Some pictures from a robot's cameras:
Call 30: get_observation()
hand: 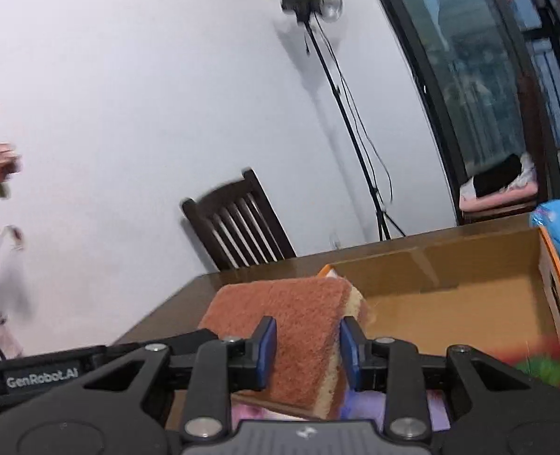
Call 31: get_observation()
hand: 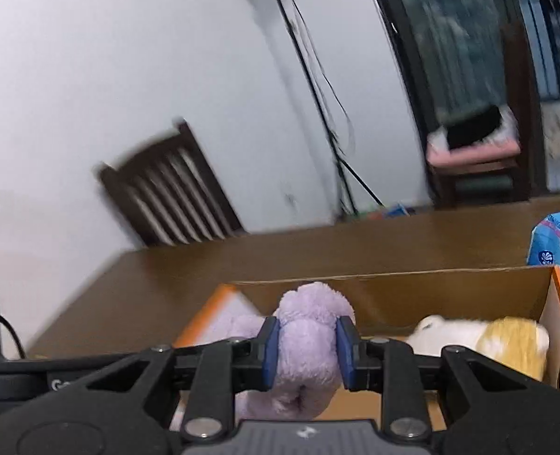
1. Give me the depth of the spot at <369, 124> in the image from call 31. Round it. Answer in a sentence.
The depth is 5 ft.
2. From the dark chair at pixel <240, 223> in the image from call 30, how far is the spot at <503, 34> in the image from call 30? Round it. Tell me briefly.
Around 6 ft.
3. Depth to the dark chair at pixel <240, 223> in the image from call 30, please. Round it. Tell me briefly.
4 ft from the camera.
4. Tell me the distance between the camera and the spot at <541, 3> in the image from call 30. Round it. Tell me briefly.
About 6 ft.
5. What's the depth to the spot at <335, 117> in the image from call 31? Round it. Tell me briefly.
6 ft from the camera.
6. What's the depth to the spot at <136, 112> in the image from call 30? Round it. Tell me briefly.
Around 3 ft.
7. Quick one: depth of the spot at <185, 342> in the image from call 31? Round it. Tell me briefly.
1 ft from the camera.
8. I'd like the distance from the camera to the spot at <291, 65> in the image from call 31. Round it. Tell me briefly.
About 5 ft from the camera.
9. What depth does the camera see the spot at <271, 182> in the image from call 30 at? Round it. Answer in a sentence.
It's about 5 ft away.
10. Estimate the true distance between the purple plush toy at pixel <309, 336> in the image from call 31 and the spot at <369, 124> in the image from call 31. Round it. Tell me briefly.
Roughly 6 ft in a straight line.
